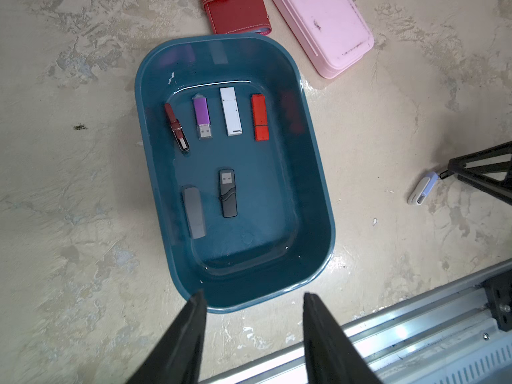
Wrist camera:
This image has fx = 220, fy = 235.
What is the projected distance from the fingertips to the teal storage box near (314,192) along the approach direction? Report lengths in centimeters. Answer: About 15.5 cm.
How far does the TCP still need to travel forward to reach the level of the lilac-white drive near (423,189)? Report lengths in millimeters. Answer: About 223 mm.
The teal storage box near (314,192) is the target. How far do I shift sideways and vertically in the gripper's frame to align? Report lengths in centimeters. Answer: Right: 6.2 cm and down: 3.7 cm.
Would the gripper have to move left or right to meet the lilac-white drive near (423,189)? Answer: Right.
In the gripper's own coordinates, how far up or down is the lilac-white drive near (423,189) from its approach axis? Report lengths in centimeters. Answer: Down: 7.2 cm.
